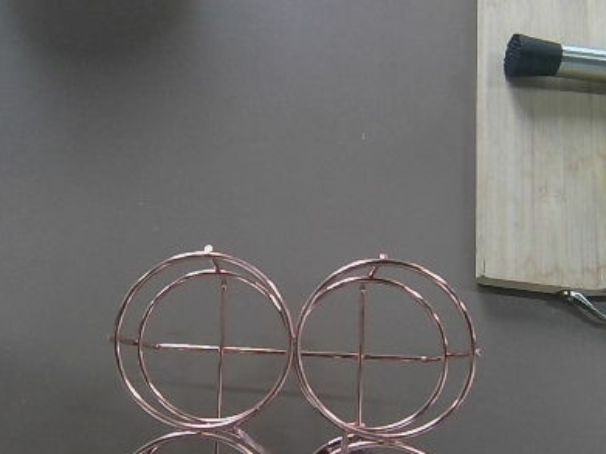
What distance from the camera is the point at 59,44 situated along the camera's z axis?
581mm

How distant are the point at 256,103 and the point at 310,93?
4.4cm

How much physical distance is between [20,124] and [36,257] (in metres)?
0.111

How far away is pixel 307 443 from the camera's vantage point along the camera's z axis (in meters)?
0.479

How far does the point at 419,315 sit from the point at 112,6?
13.81 inches

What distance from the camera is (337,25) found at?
614 mm

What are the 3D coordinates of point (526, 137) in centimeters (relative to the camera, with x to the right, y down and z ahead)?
(17.3, -6.9, 58.1)

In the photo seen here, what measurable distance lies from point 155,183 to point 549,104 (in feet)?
1.042

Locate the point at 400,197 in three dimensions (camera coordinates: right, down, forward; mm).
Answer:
(74, -22, 558)

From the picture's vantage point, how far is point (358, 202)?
0.553 metres

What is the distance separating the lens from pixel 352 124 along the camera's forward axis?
57.9cm

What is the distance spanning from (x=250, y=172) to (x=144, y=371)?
0.560 ft

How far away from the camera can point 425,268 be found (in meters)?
0.533

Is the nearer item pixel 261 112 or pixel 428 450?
pixel 428 450

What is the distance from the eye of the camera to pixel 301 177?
55.6 cm

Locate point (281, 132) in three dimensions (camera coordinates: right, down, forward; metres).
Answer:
(-0.017, -0.073, 0.570)

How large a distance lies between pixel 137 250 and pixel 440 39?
1.005 feet

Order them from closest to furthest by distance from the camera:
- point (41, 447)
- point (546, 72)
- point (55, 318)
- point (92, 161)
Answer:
point (41, 447)
point (55, 318)
point (92, 161)
point (546, 72)

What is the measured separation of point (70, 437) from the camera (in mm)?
463

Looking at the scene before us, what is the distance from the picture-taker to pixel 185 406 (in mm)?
479

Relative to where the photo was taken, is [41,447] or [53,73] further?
[53,73]

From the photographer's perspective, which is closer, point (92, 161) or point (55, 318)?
point (55, 318)

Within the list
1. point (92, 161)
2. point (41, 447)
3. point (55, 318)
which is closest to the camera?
point (41, 447)
